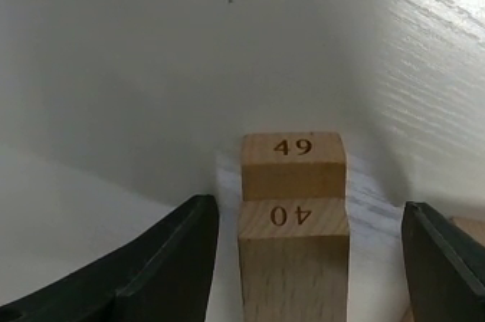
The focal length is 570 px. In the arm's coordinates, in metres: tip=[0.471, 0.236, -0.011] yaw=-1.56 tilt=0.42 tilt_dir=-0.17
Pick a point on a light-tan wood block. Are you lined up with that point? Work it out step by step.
Light-tan wood block: pixel (294, 242)
Going straight down, the gripper lands at: (305, 209)
Gap right in the picture ≈ -0.004 m
Gap up in the picture ≈ 0.008 m (measured in the arm's xy plane; from this camera angle, the point appears below the landing spot)
Picture right, in the arm's axes = (cos(yaw), sin(yaw)) = (cos(-1.56), sin(-1.56)) = (0.011, -1.000)
Picture up, in the arm's axes = (-sin(yaw), cos(yaw)) = (1.000, 0.011)
Move = gap right × picture right + gap up × picture up = -0.004 × (0.011, -1.000) + 0.008 × (1.000, 0.011) = (0.008, 0.004) m
Target = tip + move = (0.471, 0.236) + (0.008, 0.004) = (0.479, 0.240) m
Distance to move = √(0.008² + 0.004²) = 0.009 m
Lined up (within 0.02 m)? 0.009 < 0.02, so yes
